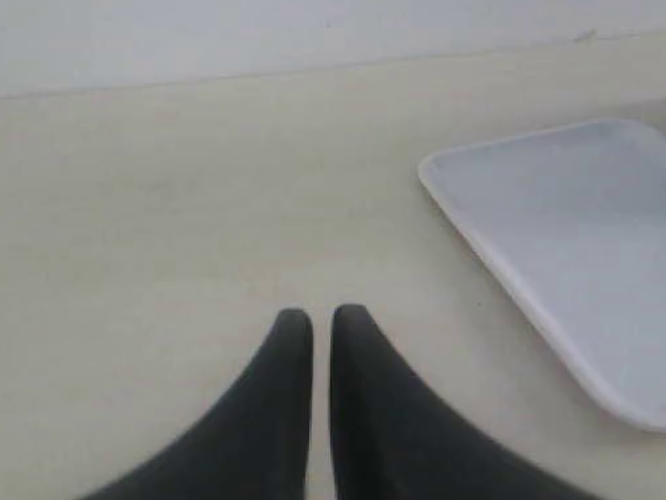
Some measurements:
- depth of pixel x=200, y=97: 25.0 inches
- depth offset pixel x=247, y=94 relative to the tray at x=621, y=259: 8.9 inches
- pixel x=254, y=429 camera range: 3.1 inches
- camera-to-pixel x=93, y=254 distance: 17.4 inches
- more distant: pixel x=412, y=168 or pixel x=41, y=68: pixel x=41, y=68
- dist the tray at x=621, y=259 to pixel x=254, y=429: 14.8 inches
